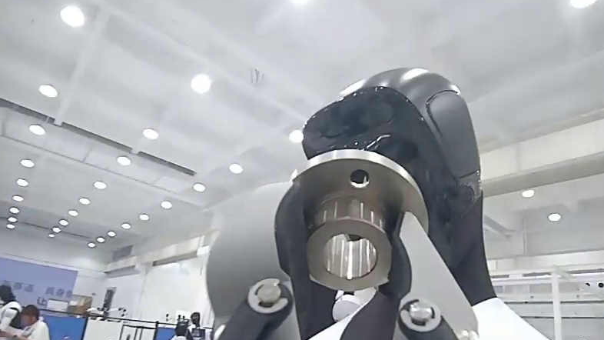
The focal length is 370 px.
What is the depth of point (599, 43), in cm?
372.0
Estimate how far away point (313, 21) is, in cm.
382.2
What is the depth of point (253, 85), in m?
4.280
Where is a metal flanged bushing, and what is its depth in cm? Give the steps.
Position in the image: (354, 194)
Opposite edges: (353, 150), (375, 286)
Span in pixels = √((375 − 353)² + (286 − 150)²) = 138 px
True span ≈ 5.1 cm
Distance from the camera = focal length × true span / span in pixels = 370 × 5.1 / 138 = 13.7 cm
